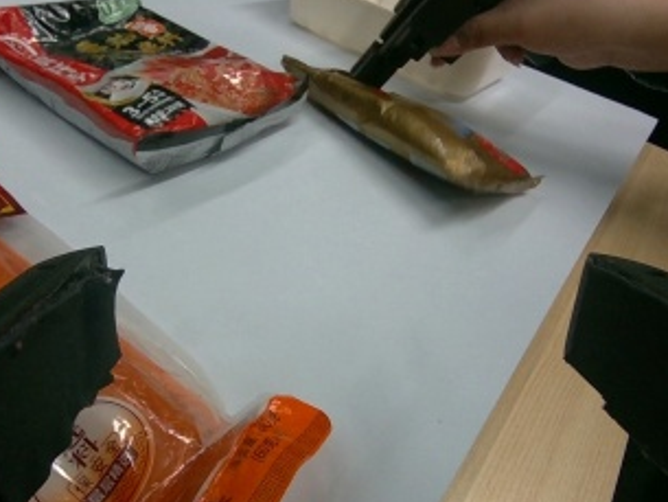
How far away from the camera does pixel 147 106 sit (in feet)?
0.797

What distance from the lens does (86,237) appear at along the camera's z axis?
0.702ft

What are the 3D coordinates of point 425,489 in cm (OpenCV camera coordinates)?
(3.2, 8.5, 17.1)

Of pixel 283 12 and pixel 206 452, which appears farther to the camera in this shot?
pixel 283 12

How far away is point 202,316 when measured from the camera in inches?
7.84

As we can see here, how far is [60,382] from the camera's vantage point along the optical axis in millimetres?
68

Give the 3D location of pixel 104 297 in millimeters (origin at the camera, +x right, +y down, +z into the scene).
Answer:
(-41, 8, 81)

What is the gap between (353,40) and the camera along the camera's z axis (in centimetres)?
46.5

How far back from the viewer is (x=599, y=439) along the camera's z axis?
0.756ft

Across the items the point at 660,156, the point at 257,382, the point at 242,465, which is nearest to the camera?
the point at 242,465

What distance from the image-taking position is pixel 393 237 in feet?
0.892

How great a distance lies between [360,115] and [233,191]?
115 millimetres

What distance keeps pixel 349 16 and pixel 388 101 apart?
174 mm

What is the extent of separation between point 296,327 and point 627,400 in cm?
14.3

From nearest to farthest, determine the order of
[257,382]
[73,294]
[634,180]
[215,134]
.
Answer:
[73,294]
[257,382]
[215,134]
[634,180]

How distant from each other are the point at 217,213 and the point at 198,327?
76mm

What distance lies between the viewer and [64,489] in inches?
4.74

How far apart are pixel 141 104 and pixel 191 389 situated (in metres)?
0.155

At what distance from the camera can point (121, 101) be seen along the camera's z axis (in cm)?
24.3

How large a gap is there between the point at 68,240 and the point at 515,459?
222 millimetres

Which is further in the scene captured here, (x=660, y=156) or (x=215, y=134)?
(x=660, y=156)

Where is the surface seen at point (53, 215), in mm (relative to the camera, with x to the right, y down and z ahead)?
(-136, -17, 220)
